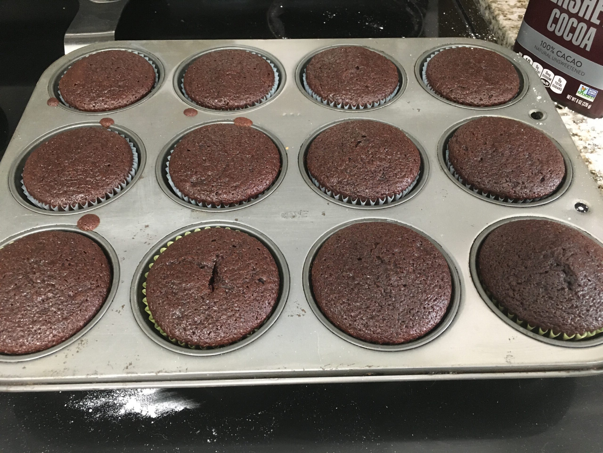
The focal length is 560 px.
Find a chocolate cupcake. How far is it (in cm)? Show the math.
Position in the image: (381, 282)
Endpoints: (312, 262), (450, 301)
Apparent size = √((450 − 312)² + (301 − 262)²) = 143 px
Real size ≈ 6.9 cm
Distance from the camera = focal length × real size ÷ apparent size = 560 × 6.9 ÷ 143 = 27.0 cm
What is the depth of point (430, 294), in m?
0.268
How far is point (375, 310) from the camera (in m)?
0.265
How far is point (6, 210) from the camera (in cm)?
29.3
